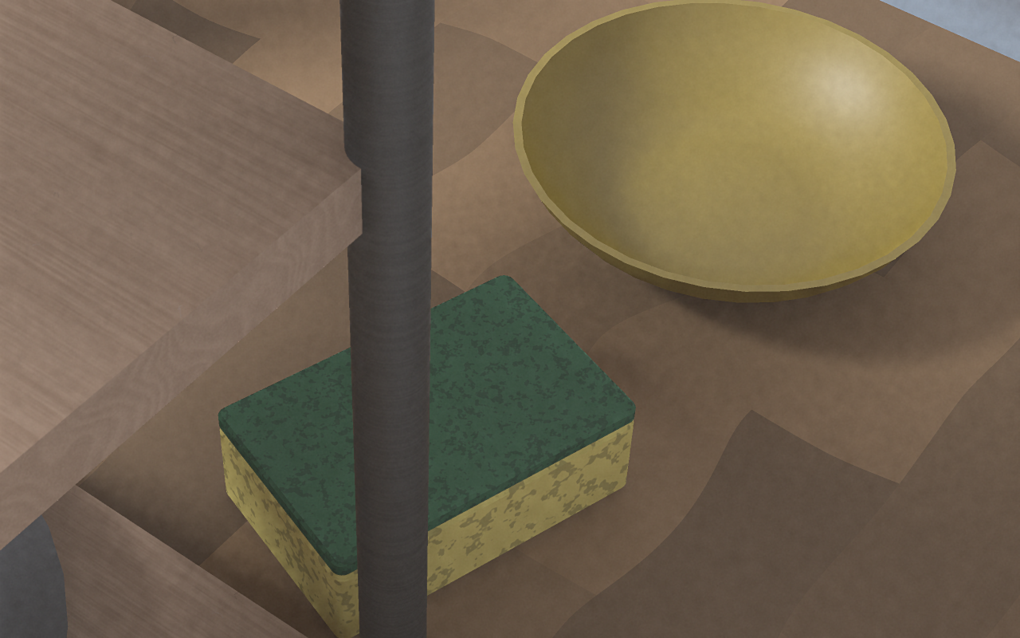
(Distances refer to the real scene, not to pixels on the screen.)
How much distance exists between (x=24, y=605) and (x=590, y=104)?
0.954 feet

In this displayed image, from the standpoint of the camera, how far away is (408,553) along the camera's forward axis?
47.4cm

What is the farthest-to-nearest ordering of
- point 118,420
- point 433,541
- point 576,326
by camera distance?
point 576,326
point 433,541
point 118,420

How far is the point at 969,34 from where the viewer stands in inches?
32.37

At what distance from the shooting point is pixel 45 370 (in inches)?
13.48

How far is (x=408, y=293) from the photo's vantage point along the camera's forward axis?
40.7 cm

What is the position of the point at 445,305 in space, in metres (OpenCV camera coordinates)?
(-0.021, -0.004, 0.609)

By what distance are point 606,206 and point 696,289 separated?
0.252 feet

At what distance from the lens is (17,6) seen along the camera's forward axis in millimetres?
413

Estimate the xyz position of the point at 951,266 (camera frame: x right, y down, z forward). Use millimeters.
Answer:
(157, -19, 685)

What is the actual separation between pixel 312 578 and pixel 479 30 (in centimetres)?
28.5

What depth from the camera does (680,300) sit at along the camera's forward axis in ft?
2.193

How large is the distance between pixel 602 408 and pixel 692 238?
123 mm

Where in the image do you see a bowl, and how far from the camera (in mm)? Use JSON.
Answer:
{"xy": [733, 148], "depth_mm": 718}

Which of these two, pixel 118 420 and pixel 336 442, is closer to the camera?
pixel 118 420

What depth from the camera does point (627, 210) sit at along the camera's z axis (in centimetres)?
69.3

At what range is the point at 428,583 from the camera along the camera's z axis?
57.2 centimetres

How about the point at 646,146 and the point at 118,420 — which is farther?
the point at 646,146
